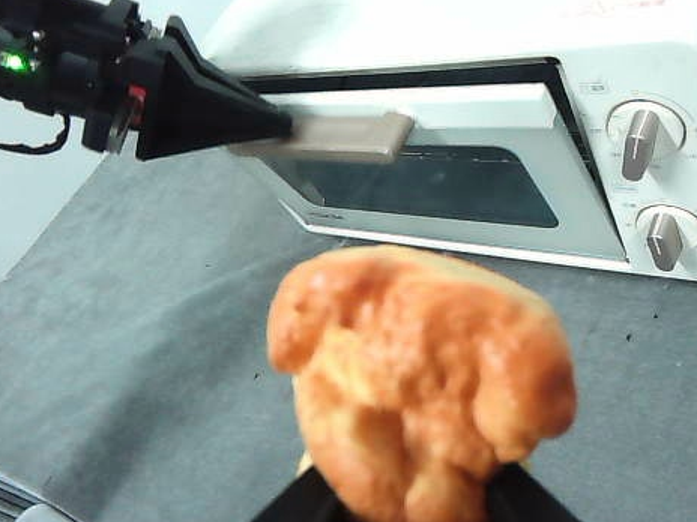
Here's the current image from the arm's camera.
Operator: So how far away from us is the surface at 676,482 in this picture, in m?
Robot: roughly 0.354 m
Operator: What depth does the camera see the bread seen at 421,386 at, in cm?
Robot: roughly 8.8 cm
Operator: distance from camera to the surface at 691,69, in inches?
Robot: roughly 10.9 in
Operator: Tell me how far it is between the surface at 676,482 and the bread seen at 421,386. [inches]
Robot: roughly 13.1 in
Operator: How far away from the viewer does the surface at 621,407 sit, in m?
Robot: roughly 0.396 m
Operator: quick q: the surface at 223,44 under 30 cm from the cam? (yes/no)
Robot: no
